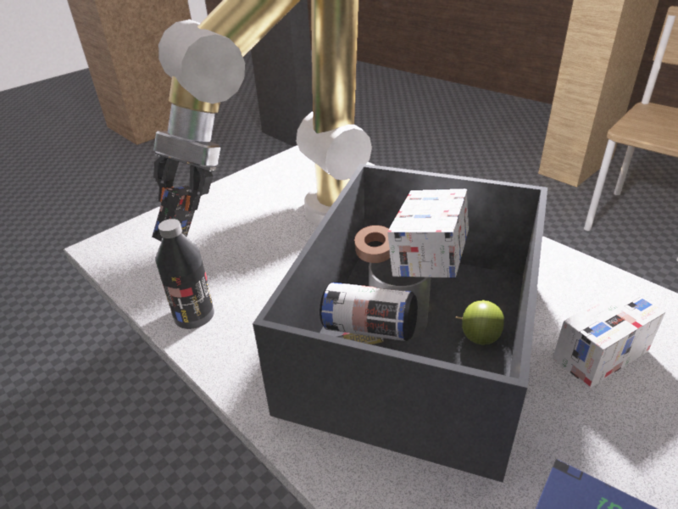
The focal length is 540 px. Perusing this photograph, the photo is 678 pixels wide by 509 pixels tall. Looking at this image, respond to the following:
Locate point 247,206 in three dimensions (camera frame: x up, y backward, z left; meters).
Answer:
(0.101, -1.139, 0.194)

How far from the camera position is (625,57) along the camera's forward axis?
95.99 inches

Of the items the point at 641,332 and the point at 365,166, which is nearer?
the point at 641,332

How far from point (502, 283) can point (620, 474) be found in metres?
0.348

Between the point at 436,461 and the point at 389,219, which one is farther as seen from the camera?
the point at 389,219

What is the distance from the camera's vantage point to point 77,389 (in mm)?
1805

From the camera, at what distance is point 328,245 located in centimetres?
79.6

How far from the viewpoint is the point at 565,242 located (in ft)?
7.690

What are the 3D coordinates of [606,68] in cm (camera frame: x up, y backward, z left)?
(80.9, -234.6, -116.3)

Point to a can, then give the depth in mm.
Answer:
(369, 311), 704 mm

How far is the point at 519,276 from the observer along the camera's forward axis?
0.917 metres

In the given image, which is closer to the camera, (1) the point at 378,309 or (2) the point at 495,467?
(2) the point at 495,467

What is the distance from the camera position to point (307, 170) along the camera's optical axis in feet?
4.113

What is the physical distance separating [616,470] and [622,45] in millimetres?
2276

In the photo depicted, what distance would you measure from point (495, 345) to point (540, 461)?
18.5 centimetres

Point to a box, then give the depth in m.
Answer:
(607, 336), 0.699 m

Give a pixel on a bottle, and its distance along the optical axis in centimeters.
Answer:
(183, 277), 79.2 centimeters

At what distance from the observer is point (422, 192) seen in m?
0.834

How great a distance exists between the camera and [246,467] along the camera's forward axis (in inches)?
61.03

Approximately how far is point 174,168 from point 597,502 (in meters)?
0.757
